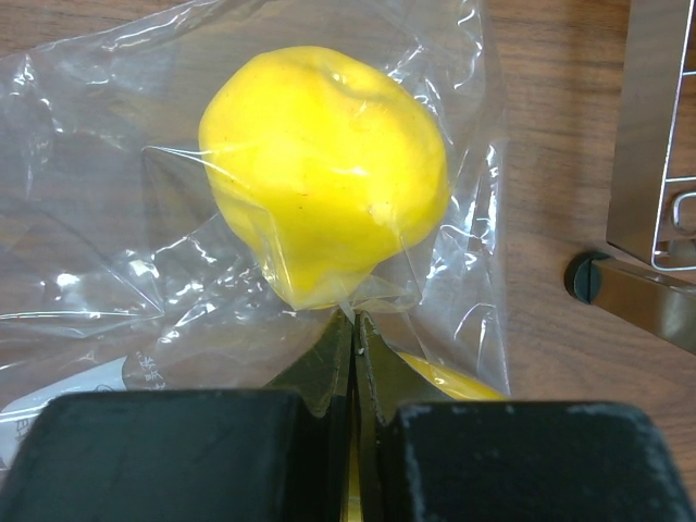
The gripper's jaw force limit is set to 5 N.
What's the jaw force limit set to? The jaw force limit is set to 5 N.
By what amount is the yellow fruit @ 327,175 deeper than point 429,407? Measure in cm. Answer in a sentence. It's 9.2 cm farther away.
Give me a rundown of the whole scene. A lumpy, rounded yellow item sits under clear, wrinkled plastic on a wood-grain surface. Dark gripper jaws come in from the bottom edge, with more yellow partly hidden behind them. Part of a metal rack or frame shows on the right.
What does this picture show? A gripper reaching toward a plastic-wrapped yellow object on a wood-look surface, next to some metal wirework.
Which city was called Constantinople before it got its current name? Istanbul was formerly called Constantinople.
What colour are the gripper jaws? Dark grey to black
